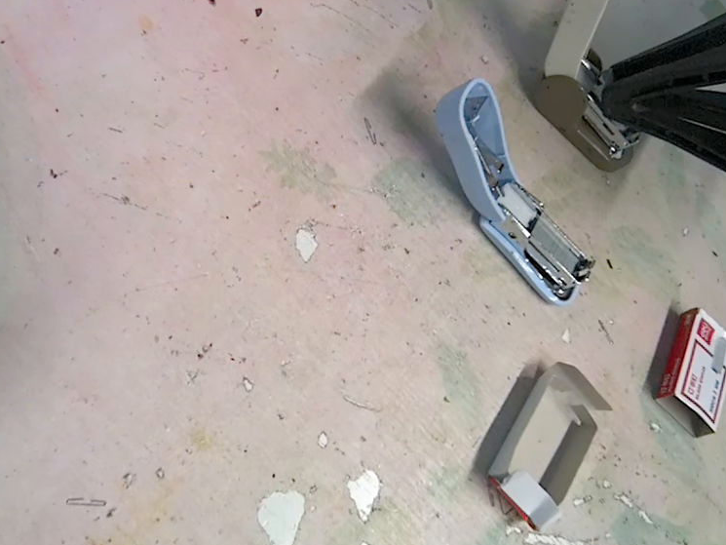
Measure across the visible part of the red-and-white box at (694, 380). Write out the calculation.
Real size ≈ 5.3 cm
Opposite edges: (685, 417), (711, 318)
Size in pixels = sqrt((711 - 685)^2 + (417 - 318)^2) = 102 px
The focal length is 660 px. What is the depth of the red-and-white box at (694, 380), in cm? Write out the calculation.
Depth = focal length * real size / size in pixels = 660 * 5.3 / 102 = 34.3 cm
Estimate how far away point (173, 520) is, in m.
0.226
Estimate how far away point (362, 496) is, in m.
0.254
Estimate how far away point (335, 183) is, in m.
0.284
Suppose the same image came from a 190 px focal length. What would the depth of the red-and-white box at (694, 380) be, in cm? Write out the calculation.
Depth = focal length * real size / size in pixels = 190 * 5.3 / 102 = 9.9 cm
